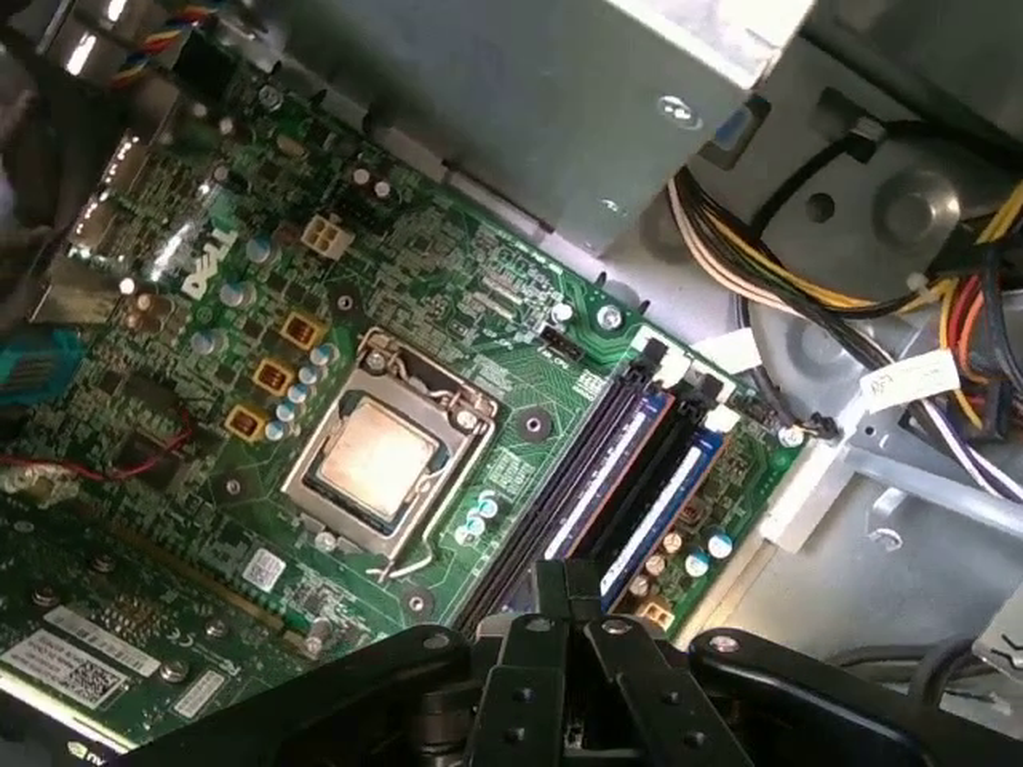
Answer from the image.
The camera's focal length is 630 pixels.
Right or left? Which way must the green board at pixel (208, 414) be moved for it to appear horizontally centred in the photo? Right
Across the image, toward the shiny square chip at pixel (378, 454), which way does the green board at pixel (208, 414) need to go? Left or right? Right
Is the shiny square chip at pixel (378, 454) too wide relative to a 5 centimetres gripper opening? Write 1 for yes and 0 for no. 0
